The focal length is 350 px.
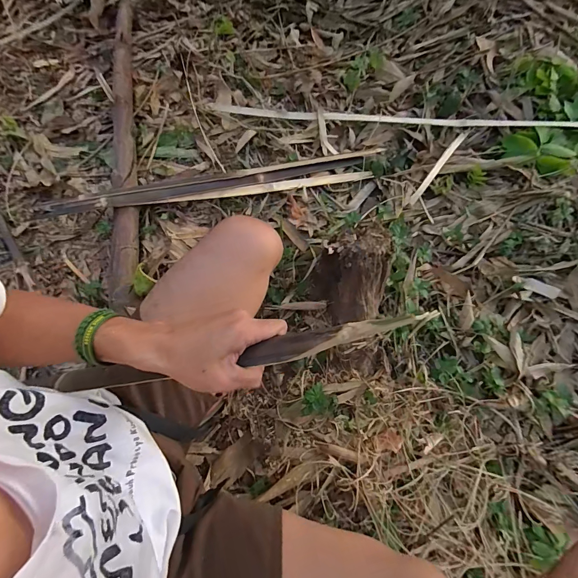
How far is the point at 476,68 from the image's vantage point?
3.946 ft

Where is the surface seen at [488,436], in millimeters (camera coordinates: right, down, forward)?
(452, 334, 797)

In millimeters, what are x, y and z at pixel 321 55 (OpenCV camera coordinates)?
(117, -852, 1280)

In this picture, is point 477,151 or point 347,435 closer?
point 347,435

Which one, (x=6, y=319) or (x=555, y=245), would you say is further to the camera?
(x=555, y=245)

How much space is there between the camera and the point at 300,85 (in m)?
1.156

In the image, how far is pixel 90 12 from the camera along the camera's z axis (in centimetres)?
118.6

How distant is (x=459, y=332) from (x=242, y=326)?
2.240 ft

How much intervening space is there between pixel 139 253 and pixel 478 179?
983 millimetres

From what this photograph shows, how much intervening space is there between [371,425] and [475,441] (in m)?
0.228

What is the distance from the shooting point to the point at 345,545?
0.445 meters

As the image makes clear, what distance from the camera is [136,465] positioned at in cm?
40.0

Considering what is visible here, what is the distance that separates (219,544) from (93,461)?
8.11 inches

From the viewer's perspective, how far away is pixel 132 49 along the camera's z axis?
121.7 centimetres

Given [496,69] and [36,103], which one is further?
[496,69]

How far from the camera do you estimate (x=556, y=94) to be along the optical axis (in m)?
1.104

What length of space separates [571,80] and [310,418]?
1.334m

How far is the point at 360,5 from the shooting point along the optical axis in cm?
135.4

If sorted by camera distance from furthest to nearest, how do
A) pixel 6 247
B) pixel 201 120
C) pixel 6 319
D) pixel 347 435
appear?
pixel 201 120, pixel 6 247, pixel 347 435, pixel 6 319

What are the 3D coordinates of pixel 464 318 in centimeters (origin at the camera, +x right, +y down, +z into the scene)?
(42.4, 7.0, 84.7)

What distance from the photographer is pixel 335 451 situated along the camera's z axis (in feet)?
2.338

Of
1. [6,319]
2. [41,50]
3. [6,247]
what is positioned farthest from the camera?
[41,50]

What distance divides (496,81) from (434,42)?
0.287 metres
